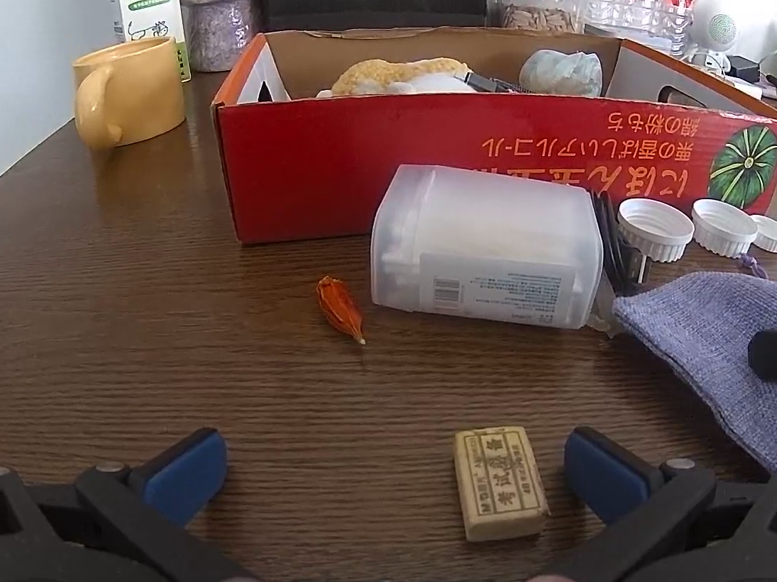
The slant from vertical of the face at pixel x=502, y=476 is 87 degrees.
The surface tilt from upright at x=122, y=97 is 6 degrees.
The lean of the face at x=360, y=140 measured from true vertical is 3 degrees.
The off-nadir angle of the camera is 53 degrees.
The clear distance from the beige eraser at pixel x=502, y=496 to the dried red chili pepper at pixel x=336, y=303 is 59 mm.
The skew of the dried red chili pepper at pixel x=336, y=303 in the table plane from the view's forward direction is 25 degrees.
